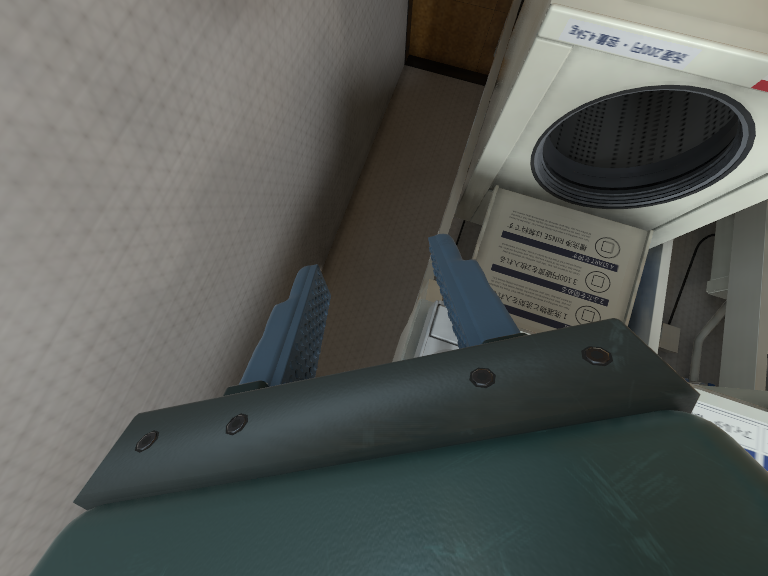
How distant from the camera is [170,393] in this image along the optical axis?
540 mm

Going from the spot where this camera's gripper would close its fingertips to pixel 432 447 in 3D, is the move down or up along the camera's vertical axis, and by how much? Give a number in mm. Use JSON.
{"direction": "down", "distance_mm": 37}

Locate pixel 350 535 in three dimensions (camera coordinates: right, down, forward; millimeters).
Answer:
(-5, 34, 42)

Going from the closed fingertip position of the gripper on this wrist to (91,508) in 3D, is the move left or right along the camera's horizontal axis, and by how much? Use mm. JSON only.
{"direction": "left", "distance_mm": 53}

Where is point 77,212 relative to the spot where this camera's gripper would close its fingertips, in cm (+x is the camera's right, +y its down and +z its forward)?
(-30.5, -6.6, 15.7)

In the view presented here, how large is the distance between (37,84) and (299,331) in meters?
0.34

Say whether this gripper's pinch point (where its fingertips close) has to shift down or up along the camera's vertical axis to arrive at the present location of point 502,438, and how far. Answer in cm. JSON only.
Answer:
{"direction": "down", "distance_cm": 3.4}

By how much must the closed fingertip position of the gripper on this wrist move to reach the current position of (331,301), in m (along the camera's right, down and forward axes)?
(-0.192, 0.060, 0.992)

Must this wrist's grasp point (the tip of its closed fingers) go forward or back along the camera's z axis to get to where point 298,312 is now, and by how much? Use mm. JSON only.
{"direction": "back", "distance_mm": 35}

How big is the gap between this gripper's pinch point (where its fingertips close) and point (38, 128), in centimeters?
33.4

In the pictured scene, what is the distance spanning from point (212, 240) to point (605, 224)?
0.86m

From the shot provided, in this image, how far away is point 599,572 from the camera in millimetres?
33

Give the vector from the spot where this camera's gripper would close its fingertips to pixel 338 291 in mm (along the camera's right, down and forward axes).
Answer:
(-167, 23, 1000)

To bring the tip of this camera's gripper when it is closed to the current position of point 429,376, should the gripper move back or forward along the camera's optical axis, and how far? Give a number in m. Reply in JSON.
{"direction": "back", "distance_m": 0.091}

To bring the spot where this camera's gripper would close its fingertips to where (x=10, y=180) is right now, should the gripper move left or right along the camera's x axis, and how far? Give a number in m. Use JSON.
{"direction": "left", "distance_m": 0.306}

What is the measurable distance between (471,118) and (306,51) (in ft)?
3.03

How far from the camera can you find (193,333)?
0.55 m

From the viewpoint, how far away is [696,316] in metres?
1.12

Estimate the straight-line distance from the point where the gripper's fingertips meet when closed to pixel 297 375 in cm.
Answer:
7.0

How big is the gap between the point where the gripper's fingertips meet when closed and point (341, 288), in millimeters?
1015
